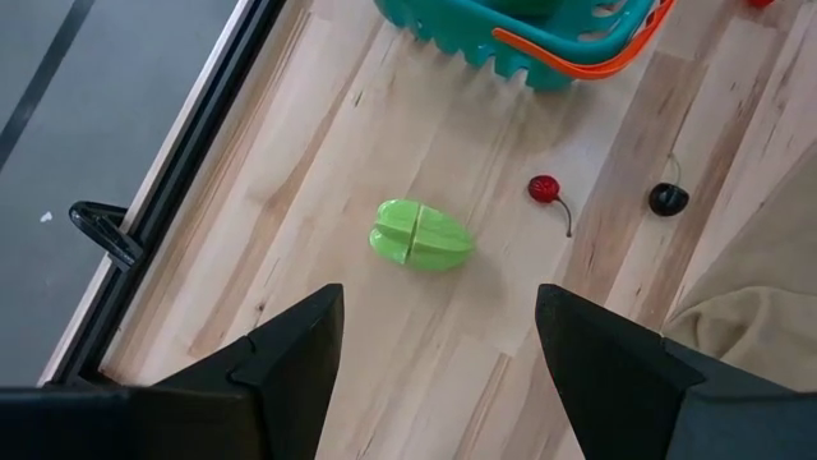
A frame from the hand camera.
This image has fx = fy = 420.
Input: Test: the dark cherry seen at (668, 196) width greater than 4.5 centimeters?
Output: No.
